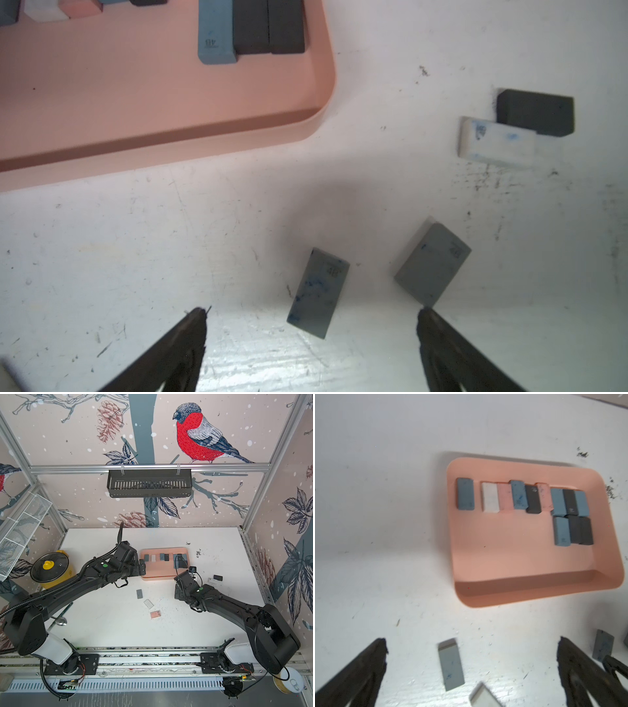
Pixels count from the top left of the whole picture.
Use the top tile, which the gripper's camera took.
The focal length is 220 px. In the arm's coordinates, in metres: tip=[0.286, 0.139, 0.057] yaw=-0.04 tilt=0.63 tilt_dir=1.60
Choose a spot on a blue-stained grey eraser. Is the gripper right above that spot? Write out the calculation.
Blue-stained grey eraser: pixel (319, 292)
Spot straight below the gripper: (316, 294)
Error right in the picture ~ 0.001 m
Error up in the picture ~ 0.001 m
Picture right, in the arm's axes = (cos(yaw), sin(yaw)) = (cos(-0.04), sin(-0.04)) = (0.999, -0.040)
Picture up, in the arm's axes = (-sin(yaw), cos(yaw)) = (0.040, 0.999)
Move = error right * picture right + error up * picture up = 0.001 * (0.999, -0.040) + 0.001 * (0.040, 0.999) = (0.001, 0.001) m
Target = tip + move = (0.286, 0.139) + (0.001, 0.001) = (0.287, 0.140) m
Length of the move = sqrt(0.001**2 + 0.001**2) = 0.001 m
Lined up (within 0.02 m)? 0.001 < 0.02, so yes
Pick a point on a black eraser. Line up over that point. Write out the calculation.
Black eraser: pixel (535, 112)
Spot straight below the gripper: (316, 294)
Error right in the picture ~ 0.148 m
Error up in the picture ~ 0.112 m
Picture right, in the arm's axes = (cos(yaw), sin(yaw)) = (cos(-0.04), sin(-0.04)) = (0.999, -0.040)
Picture up, in the arm's axes = (-sin(yaw), cos(yaw)) = (0.040, 0.999)
Move = error right * picture right + error up * picture up = 0.148 * (0.999, -0.040) + 0.112 * (0.040, 0.999) = (0.152, 0.106) m
Target = tip + move = (0.286, 0.139) + (0.152, 0.106) = (0.438, 0.245) m
Length of the move = sqrt(0.152**2 + 0.106**2) = 0.185 m
Lined up to begin with (within 0.02 m)? 0.185 >= 0.02, so no
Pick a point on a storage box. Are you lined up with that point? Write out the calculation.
Storage box: pixel (135, 102)
Spot straight below the gripper: (316, 294)
Error right in the picture ~ -0.132 m
Error up in the picture ~ 0.121 m
Picture right, in the arm's axes = (cos(yaw), sin(yaw)) = (cos(-0.04), sin(-0.04)) = (0.999, -0.040)
Picture up, in the arm's axes = (-sin(yaw), cos(yaw)) = (0.040, 0.999)
Move = error right * picture right + error up * picture up = -0.132 * (0.999, -0.040) + 0.121 * (0.040, 0.999) = (-0.127, 0.126) m
Target = tip + move = (0.286, 0.139) + (-0.127, 0.126) = (0.159, 0.265) m
Length of the move = sqrt((-0.127)**2 + 0.126**2) = 0.179 m
Lined up (within 0.02 m)? 0.179 >= 0.02, so no
